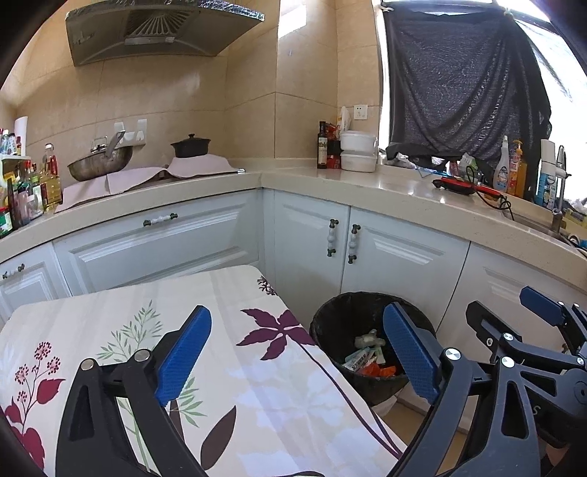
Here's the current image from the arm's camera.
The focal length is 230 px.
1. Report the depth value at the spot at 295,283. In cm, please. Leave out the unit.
88.8
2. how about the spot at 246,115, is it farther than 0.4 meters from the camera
Yes
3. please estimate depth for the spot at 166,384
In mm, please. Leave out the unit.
62
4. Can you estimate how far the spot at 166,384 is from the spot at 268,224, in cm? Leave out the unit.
86.1
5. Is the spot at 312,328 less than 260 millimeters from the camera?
No
